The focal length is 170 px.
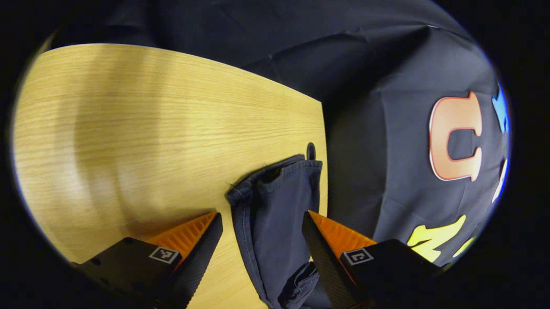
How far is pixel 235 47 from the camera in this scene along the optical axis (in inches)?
17.17

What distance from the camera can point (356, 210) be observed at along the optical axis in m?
0.446

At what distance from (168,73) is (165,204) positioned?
116mm

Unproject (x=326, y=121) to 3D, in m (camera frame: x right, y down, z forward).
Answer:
(0.156, -0.112, 0.473)

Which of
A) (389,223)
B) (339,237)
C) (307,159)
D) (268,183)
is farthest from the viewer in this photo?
(389,223)

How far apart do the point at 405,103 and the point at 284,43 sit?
0.413m

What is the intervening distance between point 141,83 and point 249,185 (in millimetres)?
147

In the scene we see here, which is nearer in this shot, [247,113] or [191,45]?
[247,113]

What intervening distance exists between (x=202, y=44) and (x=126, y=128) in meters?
0.547

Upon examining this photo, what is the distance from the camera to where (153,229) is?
90 millimetres

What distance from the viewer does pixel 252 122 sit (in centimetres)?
18.9

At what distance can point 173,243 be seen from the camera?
7.7cm

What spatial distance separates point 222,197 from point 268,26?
0.526 meters

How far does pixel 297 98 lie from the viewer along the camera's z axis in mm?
307

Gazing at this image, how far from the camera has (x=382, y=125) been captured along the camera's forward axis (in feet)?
1.207

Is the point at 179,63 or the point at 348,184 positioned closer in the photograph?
the point at 179,63

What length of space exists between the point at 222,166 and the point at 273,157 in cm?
9.2

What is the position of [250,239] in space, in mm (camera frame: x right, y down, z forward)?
(-28, 117, 176)

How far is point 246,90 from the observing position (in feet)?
0.583

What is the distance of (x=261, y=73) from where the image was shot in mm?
535

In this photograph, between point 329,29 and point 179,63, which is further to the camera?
point 329,29

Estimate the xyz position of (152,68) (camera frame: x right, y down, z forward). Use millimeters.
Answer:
(-90, -72, 83)

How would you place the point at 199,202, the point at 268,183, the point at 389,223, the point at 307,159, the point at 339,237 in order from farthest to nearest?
the point at 389,223, the point at 307,159, the point at 268,183, the point at 199,202, the point at 339,237
